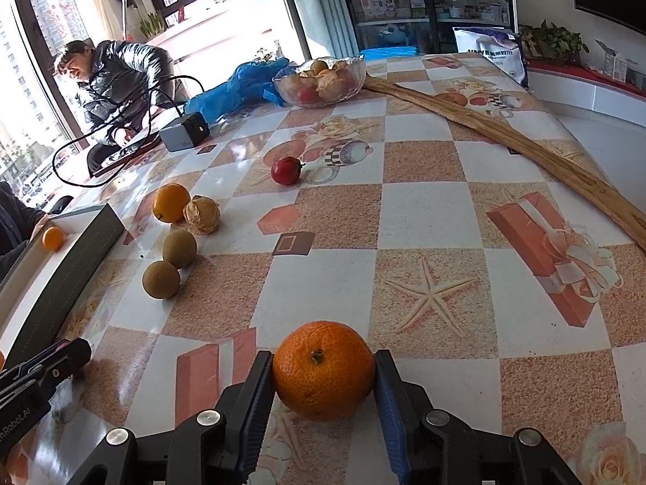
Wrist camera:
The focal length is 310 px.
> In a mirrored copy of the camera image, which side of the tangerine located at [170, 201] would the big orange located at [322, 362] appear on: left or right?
left
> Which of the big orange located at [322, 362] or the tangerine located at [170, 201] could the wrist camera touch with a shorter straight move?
the big orange
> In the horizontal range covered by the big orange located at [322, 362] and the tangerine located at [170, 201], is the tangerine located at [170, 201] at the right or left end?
left
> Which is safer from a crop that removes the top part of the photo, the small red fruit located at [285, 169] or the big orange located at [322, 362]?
the big orange
